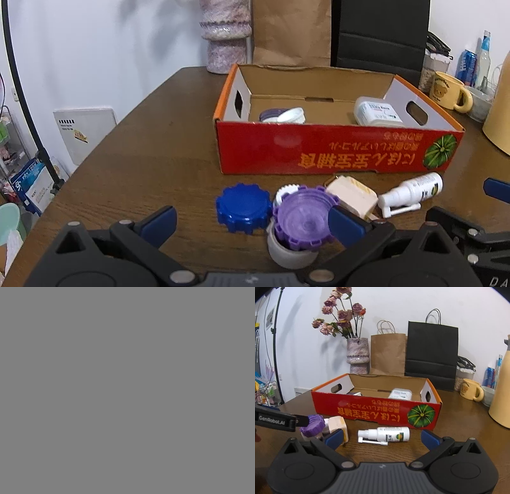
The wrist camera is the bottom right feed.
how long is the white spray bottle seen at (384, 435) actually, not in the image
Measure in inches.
about 4.0in

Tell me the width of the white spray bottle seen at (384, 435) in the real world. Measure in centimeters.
about 3.5cm

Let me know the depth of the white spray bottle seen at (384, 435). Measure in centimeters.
about 21.7cm

